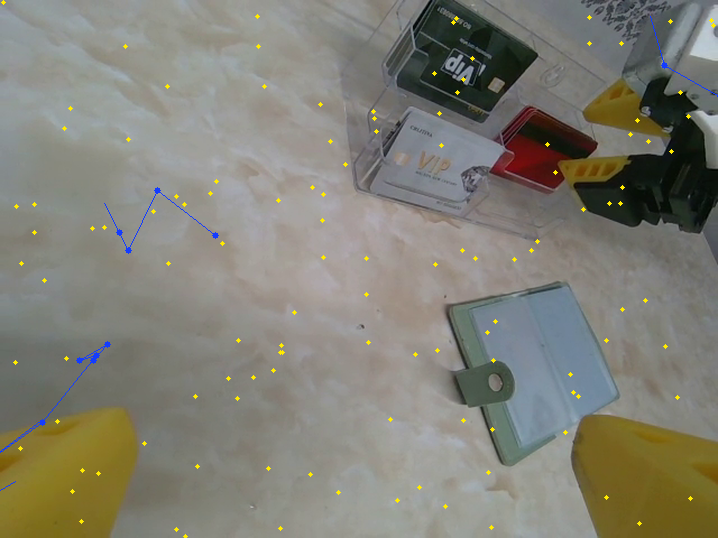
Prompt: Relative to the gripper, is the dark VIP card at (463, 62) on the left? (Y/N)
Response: N

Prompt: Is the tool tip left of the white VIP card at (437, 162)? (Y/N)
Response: Y

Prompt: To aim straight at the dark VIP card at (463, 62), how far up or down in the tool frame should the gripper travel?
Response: up by 7.0 cm

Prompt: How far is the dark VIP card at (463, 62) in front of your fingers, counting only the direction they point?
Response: 24.6 cm

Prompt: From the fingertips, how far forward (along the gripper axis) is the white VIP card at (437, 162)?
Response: 23.2 cm

